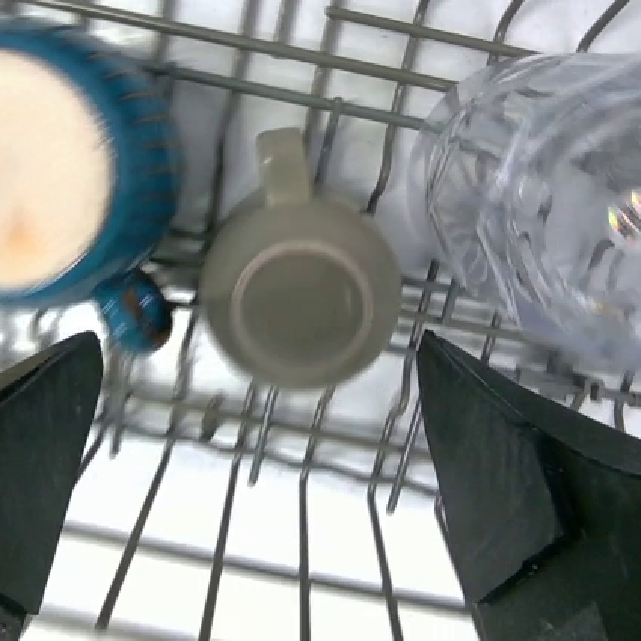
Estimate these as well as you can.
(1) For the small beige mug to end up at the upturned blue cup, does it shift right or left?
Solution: left
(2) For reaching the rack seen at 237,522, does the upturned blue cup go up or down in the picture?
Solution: down
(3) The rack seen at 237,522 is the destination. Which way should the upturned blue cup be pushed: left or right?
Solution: right
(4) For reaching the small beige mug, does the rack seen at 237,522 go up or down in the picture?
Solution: up
